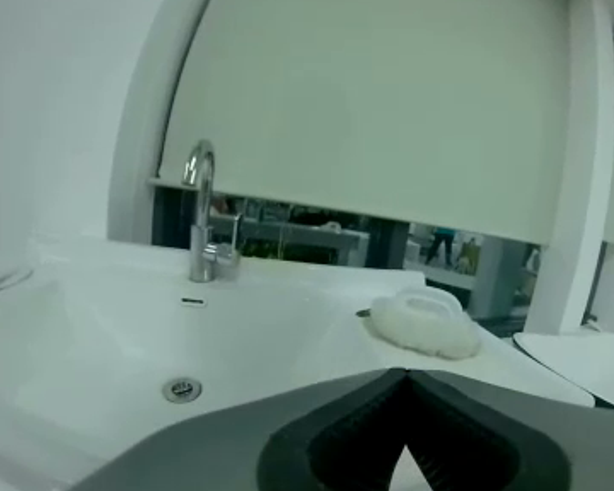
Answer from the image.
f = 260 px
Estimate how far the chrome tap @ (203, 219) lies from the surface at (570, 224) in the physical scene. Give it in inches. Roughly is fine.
It comes to 53 in.
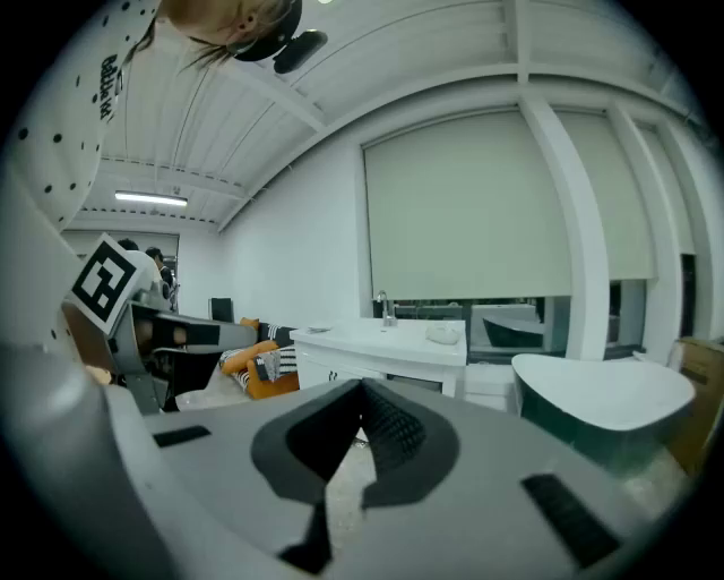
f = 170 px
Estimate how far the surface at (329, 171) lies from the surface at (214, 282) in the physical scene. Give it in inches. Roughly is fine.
It comes to 141 in.
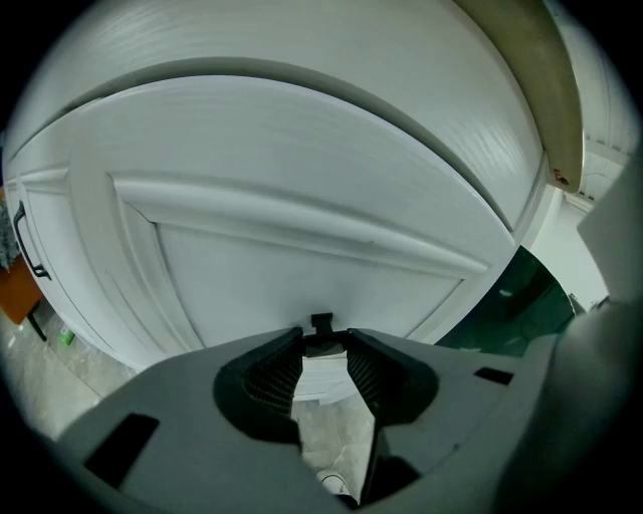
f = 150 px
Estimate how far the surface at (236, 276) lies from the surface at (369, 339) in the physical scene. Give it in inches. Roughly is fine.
It comes to 3 in.
